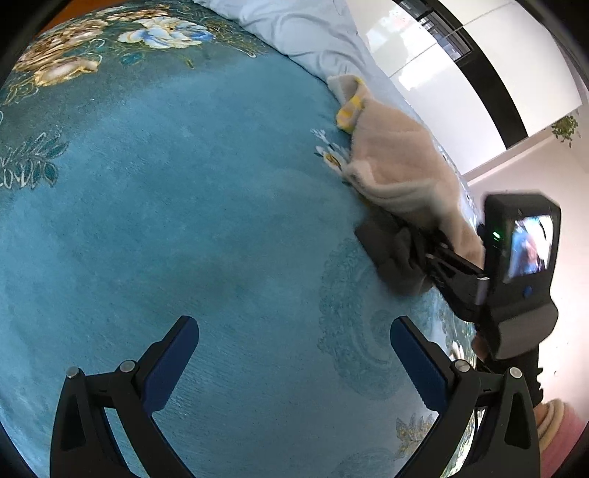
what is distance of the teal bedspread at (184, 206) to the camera roughly 159 millimeters
